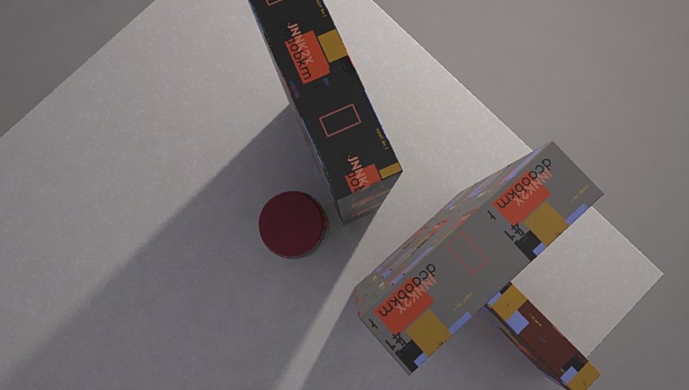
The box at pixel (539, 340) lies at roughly 20.5 in from the camera.
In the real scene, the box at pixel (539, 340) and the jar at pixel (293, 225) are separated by 12.0 in, point to point.
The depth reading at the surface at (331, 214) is 24.8 in.
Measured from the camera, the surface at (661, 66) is 53.3 in away.
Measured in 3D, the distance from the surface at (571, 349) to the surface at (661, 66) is 47.5 in.
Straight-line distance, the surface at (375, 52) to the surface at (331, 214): 9.4 in.
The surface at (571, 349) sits 20.4 in from the camera.
